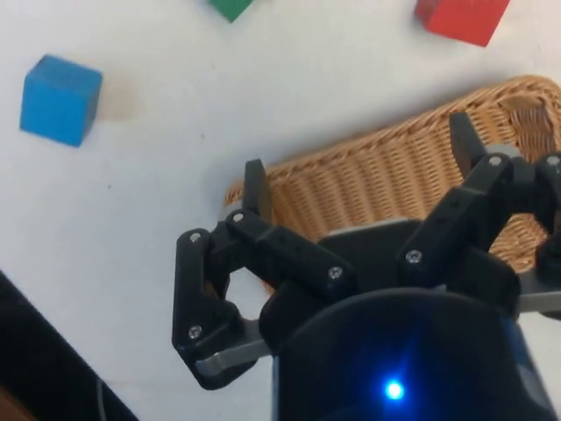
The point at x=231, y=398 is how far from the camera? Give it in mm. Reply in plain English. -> In this image, the depth of the point at x=231, y=398 is roughly 755 millimeters.
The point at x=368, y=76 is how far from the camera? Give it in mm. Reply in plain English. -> In this image, the depth of the point at x=368, y=76 is roughly 463 millimeters.
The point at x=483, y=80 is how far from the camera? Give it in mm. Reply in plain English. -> In this image, the depth of the point at x=483, y=80 is roughly 464 millimeters.
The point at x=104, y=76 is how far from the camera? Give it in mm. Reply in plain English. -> In this image, the depth of the point at x=104, y=76 is roughly 468 millimeters.
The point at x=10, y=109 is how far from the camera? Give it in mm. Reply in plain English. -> In this image, the depth of the point at x=10, y=109 is roughly 488 millimeters.
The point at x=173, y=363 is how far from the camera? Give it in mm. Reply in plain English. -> In this image, the depth of the point at x=173, y=363 is roughly 709 millimeters.
